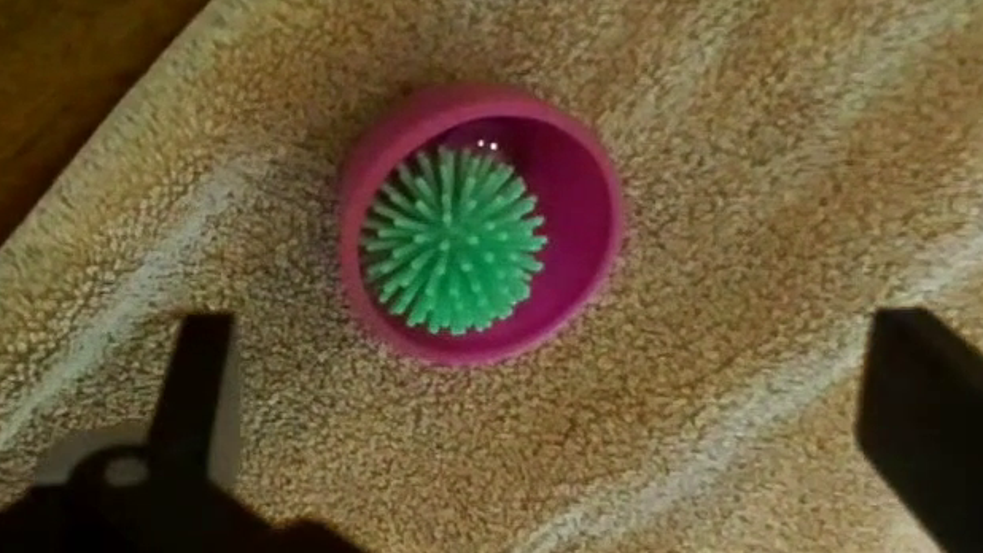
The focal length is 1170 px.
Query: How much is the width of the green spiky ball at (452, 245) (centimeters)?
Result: 3.6 centimeters
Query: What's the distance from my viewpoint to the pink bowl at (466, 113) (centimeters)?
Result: 22.1 centimeters
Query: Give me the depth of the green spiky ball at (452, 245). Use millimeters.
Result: 227 millimeters
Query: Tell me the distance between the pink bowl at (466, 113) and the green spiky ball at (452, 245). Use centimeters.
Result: 2.6 centimeters
